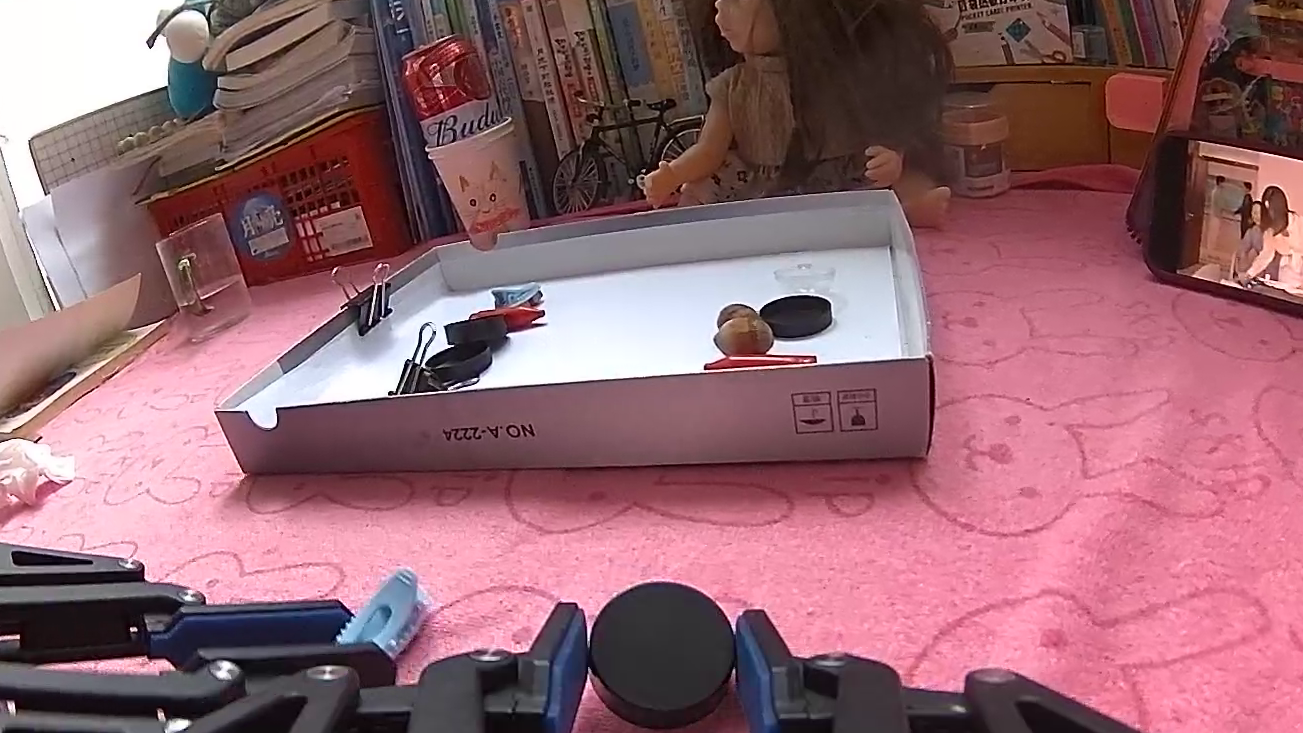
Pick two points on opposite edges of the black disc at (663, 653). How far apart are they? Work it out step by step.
Physical span ≈ 3.0 cm
Edges: (663, 582), (663, 729)
Apparent span = 729 - 582 = 147 px
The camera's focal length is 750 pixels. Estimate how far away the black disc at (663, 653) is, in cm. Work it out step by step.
Depth = focal length * physical span / apparent span = 750 * 3.0 / 147 = 15.3 cm
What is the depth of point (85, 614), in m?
0.15
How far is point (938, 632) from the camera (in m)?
0.17
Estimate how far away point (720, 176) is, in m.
0.52
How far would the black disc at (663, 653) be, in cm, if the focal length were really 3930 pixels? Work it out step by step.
Depth = focal length * physical span / apparent span = 3930 * 3.0 / 147 = 80.2 cm
